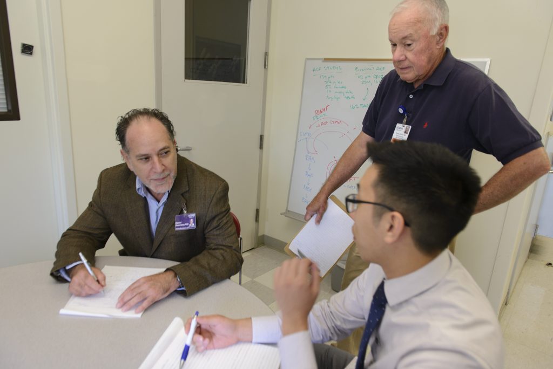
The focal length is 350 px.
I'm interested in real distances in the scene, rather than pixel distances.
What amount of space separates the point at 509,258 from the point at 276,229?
6.44ft

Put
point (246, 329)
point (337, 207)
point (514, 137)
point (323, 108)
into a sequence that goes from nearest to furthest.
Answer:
point (246, 329) < point (514, 137) < point (337, 207) < point (323, 108)

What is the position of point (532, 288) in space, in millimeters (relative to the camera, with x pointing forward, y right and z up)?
(2969, 2174, -882)

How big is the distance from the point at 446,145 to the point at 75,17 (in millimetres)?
2092

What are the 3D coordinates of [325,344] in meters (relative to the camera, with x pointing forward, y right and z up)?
(1.15, 0.16, -0.53)

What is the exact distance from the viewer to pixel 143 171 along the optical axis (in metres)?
1.40

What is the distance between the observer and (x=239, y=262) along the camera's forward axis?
1405mm

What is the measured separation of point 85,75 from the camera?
2.10m

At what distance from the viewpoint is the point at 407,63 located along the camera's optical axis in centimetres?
151

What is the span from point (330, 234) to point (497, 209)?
49.3 inches

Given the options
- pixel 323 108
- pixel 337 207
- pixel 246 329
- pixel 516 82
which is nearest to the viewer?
pixel 246 329

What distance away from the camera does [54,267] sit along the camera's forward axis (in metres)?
1.24

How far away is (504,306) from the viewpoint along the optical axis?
2.64 m

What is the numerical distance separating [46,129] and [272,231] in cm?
215

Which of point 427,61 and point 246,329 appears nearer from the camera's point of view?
point 246,329

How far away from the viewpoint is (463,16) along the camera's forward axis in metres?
2.21

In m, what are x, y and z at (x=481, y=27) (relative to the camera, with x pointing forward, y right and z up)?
(2.15, 1.26, 0.97)

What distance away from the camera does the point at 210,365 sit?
0.88 m

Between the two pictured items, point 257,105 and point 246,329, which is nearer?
point 246,329

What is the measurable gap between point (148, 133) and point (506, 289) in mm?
2606

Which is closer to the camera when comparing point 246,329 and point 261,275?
point 246,329

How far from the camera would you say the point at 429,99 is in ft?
4.99

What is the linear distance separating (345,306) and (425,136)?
0.87 meters
